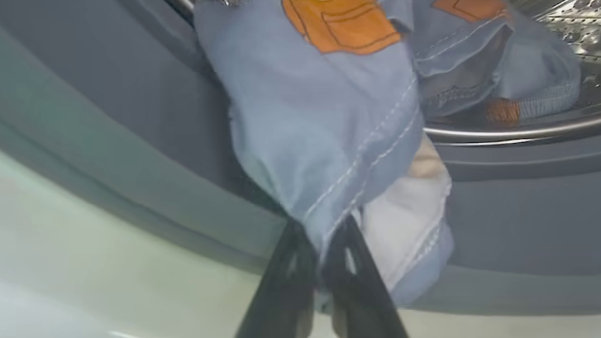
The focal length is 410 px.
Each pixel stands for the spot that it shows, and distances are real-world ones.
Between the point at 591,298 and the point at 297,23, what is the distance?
0.417 ft

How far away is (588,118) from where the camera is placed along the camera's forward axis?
168 mm

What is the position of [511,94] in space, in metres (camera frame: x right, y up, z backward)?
(0.100, 0.035, -0.183)

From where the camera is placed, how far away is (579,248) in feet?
0.43

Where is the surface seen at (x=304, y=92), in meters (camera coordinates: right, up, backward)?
(0.002, 0.021, -0.115)

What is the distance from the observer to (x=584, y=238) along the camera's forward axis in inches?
5.24

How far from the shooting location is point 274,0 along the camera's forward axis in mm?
132

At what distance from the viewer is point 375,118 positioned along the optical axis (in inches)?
4.53

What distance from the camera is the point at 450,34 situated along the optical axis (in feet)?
0.54

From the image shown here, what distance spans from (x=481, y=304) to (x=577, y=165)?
7.9 centimetres

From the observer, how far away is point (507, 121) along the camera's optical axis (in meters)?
0.18

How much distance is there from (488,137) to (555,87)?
44 mm

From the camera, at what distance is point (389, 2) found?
0.14 meters

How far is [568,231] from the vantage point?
137mm

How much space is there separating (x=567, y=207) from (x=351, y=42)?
10.2cm

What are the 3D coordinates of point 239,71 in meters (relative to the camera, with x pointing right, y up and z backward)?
(-0.017, 0.028, -0.118)

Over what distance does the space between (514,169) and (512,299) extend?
0.06 metres
